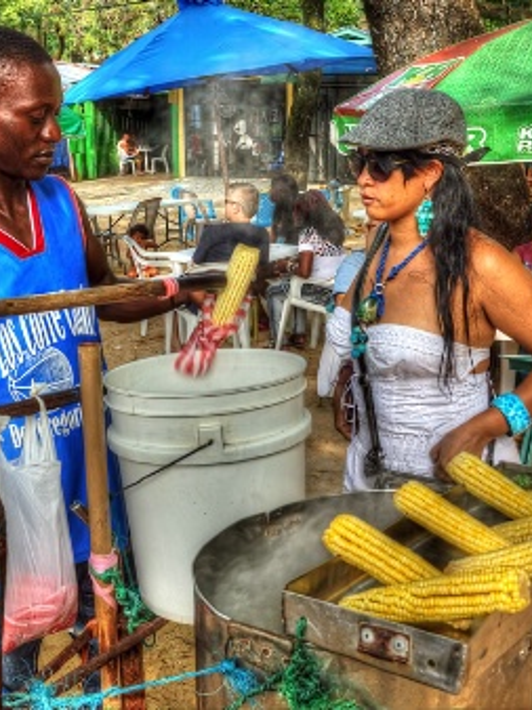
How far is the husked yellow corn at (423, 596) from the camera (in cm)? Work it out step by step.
Edge pixels: (345, 608), (527, 575)
Actual span ≈ 28.5 cm
Apparent span = sqrt((527 - 345)^2 + (608 - 575)^2) = 185 px
Focal length ≈ 880 px
Distance from the camera = focal length * actual span / apparent span = 880 * 28.5 / 185 = 135.6 cm
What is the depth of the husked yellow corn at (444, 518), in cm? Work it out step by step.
Edge pixels: (397, 489), (493, 551)
Actual span ≈ 21.7 cm
Apparent span = sqrt((493 - 397)^2 + (551 - 489)^2) = 114 px
Distance from the camera = focal length * actual span / apparent span = 880 * 21.7 / 114 = 167.5 cm
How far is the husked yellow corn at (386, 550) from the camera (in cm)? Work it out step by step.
Edge pixels: (335, 516), (437, 576)
Actual span ≈ 20.7 cm
Apparent span = sqrt((437 - 335)^2 + (576 - 516)^2) = 118 px
Distance from the camera = focal length * actual span / apparent span = 880 * 20.7 / 118 = 154.4 cm
